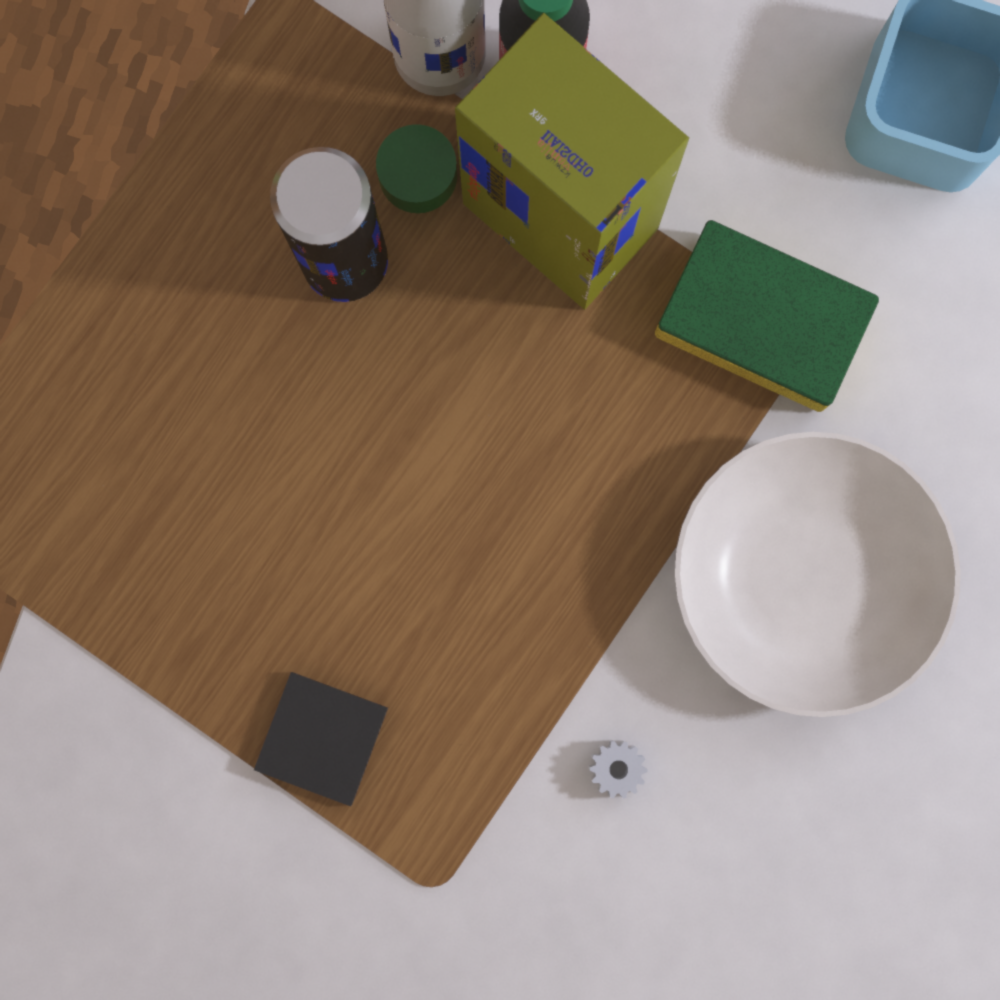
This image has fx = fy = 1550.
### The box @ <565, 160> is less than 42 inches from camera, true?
Yes

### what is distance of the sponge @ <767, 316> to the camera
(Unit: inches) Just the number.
36.0

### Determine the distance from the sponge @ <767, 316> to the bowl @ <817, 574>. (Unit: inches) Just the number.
6.1

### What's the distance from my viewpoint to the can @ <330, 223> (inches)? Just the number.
32.0

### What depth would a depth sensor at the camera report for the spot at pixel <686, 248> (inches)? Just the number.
37.3

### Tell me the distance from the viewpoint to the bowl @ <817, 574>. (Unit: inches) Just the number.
36.3

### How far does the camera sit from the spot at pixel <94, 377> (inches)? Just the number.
37.0

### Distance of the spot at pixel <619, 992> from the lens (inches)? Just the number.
35.4

